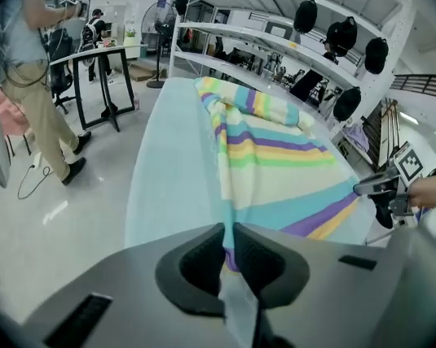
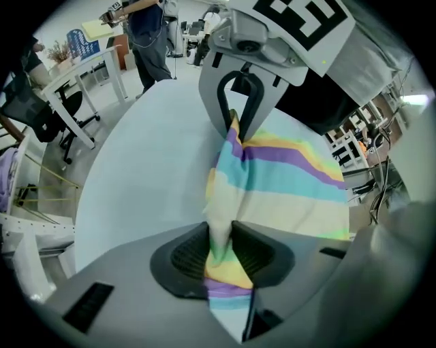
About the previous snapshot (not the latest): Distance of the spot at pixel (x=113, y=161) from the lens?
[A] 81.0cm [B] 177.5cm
A
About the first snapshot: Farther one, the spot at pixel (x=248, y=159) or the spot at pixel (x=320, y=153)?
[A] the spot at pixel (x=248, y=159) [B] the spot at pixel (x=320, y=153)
B
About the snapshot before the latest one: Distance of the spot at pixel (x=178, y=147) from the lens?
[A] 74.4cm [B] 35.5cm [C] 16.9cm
C
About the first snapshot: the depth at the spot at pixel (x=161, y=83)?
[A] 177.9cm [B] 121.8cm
A
